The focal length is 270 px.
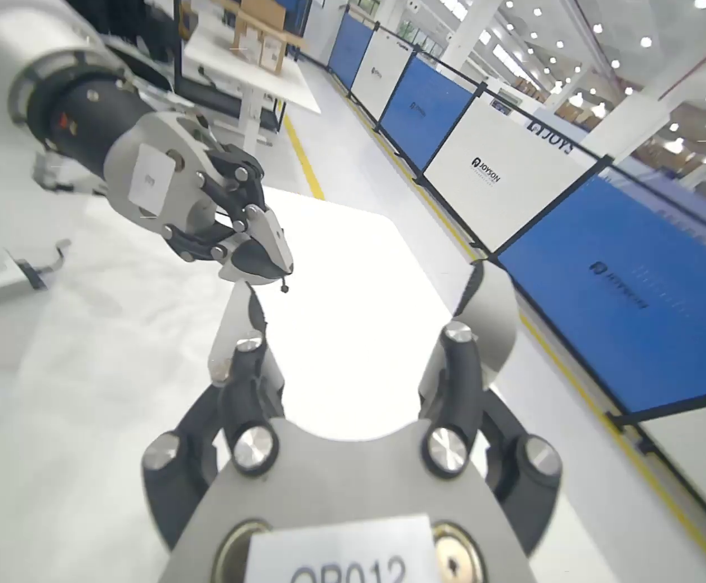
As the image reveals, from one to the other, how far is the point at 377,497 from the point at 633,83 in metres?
6.26

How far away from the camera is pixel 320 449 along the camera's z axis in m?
0.06

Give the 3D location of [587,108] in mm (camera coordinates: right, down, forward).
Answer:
(3892, -3032, 3870)

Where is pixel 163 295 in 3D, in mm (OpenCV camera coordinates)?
(-217, 4, 293)

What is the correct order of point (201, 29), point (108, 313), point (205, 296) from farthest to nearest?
point (201, 29)
point (205, 296)
point (108, 313)

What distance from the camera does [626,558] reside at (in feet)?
3.79

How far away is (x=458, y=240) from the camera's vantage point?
2462mm

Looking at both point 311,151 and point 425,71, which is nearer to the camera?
point 311,151

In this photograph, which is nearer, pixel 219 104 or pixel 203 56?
pixel 203 56

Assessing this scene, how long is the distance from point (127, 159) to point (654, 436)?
278.4cm

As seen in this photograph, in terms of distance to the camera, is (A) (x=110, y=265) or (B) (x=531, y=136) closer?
(A) (x=110, y=265)

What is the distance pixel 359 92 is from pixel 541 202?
11.501ft

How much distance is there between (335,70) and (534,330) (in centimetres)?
535.5

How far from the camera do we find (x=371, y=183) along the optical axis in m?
2.37

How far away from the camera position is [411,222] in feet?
7.39

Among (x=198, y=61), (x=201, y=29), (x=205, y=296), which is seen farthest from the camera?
(x=201, y=29)

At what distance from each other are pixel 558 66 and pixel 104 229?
645.5 cm

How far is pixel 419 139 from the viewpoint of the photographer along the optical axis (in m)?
3.01

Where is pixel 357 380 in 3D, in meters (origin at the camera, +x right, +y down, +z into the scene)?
(0.008, 0.117, 0.344)

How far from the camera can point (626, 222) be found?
163.2 centimetres

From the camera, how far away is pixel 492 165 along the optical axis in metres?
2.31

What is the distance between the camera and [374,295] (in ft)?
1.52

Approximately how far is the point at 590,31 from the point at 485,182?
367.8 centimetres
